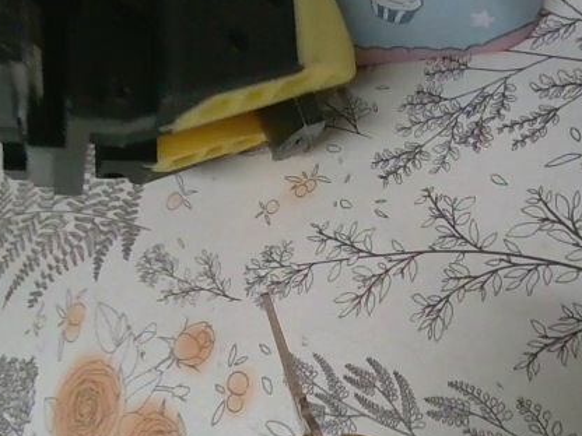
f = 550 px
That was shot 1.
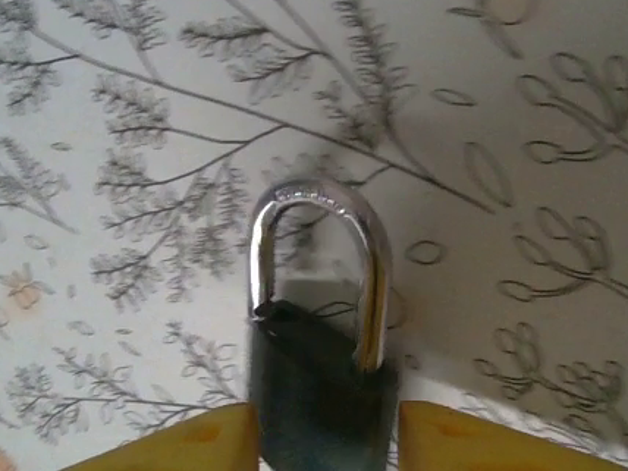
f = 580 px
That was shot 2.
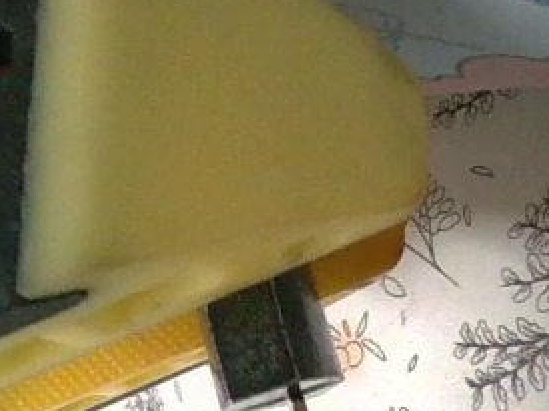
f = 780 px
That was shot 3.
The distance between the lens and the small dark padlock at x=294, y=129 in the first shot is seventeen centimetres.
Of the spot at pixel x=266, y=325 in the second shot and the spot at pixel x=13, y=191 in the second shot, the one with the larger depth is the spot at pixel x=13, y=191 in the second shot.
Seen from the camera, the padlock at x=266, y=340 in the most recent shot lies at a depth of eight centimetres.
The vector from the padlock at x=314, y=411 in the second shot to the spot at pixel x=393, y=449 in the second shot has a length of three centimetres.
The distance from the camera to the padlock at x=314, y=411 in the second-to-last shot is ten centimetres.
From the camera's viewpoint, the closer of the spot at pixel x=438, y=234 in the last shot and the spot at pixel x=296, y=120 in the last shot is the spot at pixel x=296, y=120 in the last shot.
